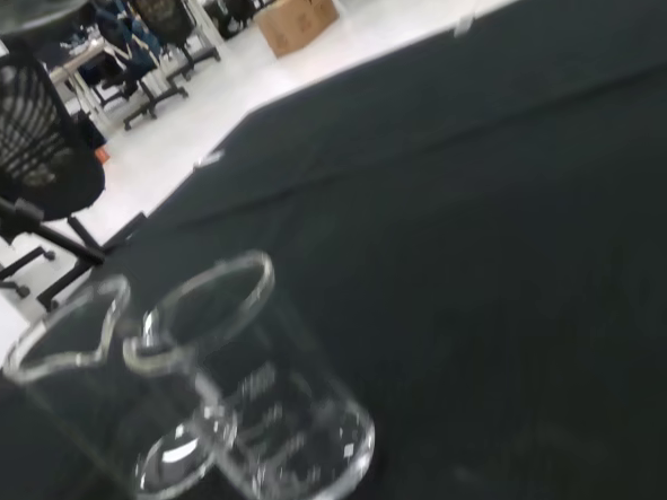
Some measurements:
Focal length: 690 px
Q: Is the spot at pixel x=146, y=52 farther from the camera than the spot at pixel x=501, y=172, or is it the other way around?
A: spot at pixel x=146, y=52
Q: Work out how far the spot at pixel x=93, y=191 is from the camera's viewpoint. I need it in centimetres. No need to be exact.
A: 259
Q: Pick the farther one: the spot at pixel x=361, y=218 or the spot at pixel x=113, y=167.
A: spot at pixel x=113, y=167
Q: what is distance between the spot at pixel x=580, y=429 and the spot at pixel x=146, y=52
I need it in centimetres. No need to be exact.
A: 496
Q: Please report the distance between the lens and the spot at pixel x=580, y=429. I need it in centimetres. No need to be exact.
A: 25
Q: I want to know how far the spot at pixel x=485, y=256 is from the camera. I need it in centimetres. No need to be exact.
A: 38
